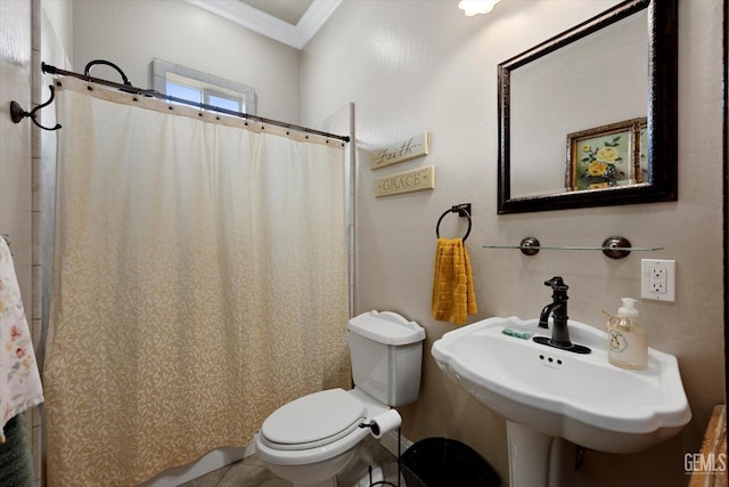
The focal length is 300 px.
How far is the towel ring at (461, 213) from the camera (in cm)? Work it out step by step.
Opposite edges: (463, 203), (463, 242)
True size ≈ 17.3 cm
Apparent size = 242 - 203 = 39 px
Depth = focal length × true size / apparent size = 300 × 17.3 / 39 = 133.1 cm
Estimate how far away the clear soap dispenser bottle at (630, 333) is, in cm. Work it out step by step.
Opposite edges: (625, 297), (629, 369)
True size ≈ 19.3 cm
Apparent size = √((629 - 625)² + (369 - 297)²) = 72 px
Depth = focal length × true size / apparent size = 300 × 19.3 / 72 = 80.4 cm
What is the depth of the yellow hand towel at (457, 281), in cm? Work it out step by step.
Opposite edges: (456, 238), (453, 324)
True size ≈ 36.3 cm
Apparent size = √((456 - 453)² + (324 - 238)²) = 86 px
Depth = focal length × true size / apparent size = 300 × 36.3 / 86 = 126.6 cm
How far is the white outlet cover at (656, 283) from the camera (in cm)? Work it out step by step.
Opposite edges: (658, 259), (658, 301)
True size ≈ 11.6 cm
Apparent size = 301 - 259 = 42 px
Depth = focal length × true size / apparent size = 300 × 11.6 / 42 = 82.9 cm
